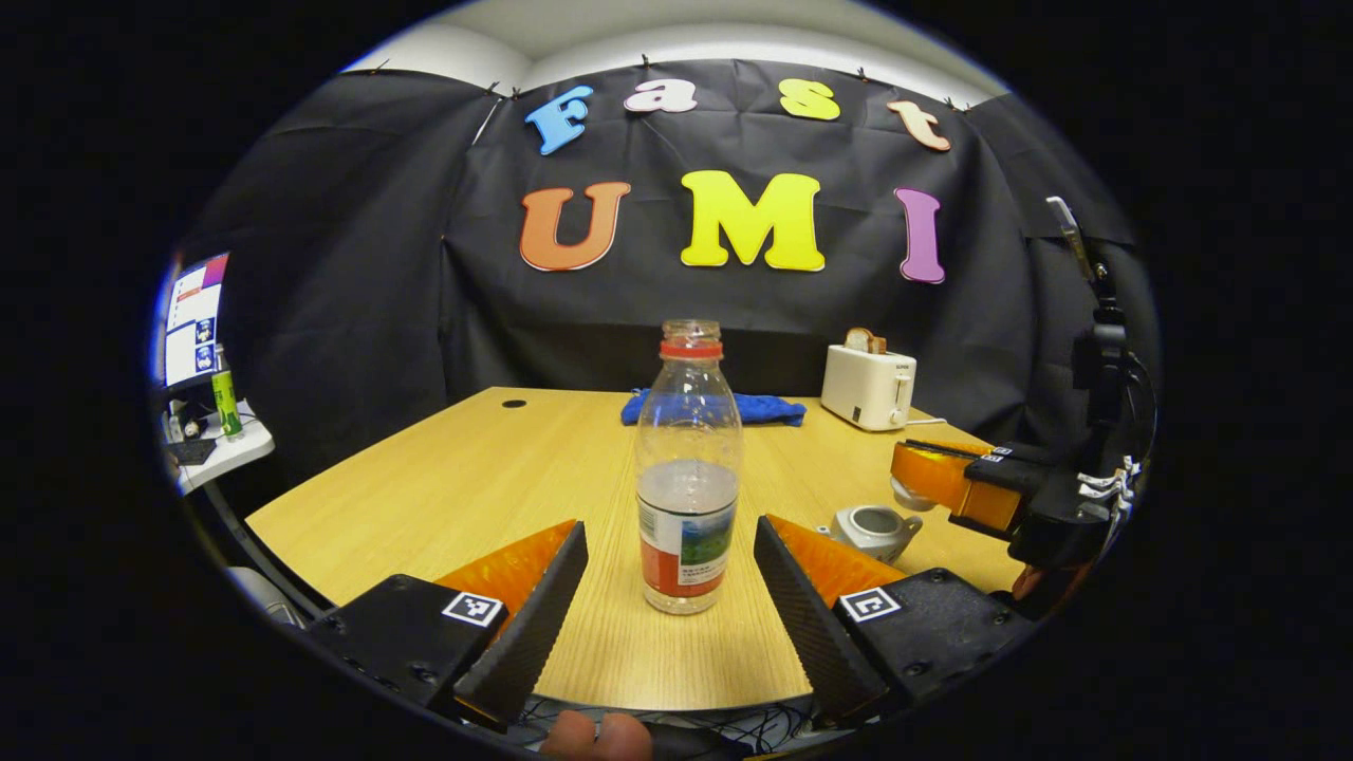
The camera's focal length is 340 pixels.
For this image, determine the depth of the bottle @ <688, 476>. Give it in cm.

The distance between the lens and the bottle @ <688, 476> is 15.8cm.

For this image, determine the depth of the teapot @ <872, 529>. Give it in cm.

The distance between the lens and the teapot @ <872, 529> is 19.9cm.

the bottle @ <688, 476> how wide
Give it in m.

The true width of the bottle @ <688, 476> is 0.054m.

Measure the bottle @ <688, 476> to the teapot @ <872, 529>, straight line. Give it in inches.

The real-world distance between the bottle @ <688, 476> and the teapot @ <872, 529> is approximately 6.4in.

